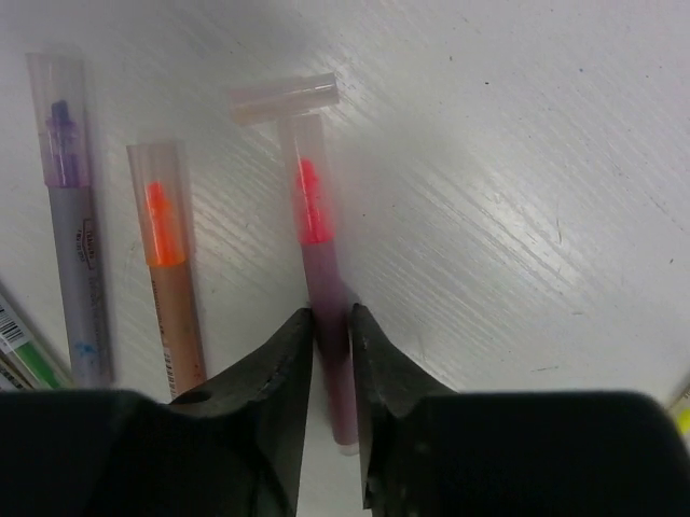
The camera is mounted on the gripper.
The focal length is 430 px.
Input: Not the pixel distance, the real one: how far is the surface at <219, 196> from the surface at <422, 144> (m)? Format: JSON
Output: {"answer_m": 0.067}
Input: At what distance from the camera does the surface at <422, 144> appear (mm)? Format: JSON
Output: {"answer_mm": 134}
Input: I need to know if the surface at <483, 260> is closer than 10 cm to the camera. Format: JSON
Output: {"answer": false}
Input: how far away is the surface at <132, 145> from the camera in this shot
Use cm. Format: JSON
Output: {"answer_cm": 13.5}
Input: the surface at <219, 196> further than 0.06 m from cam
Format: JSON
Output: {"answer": true}
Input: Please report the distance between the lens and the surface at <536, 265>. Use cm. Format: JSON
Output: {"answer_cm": 14.3}
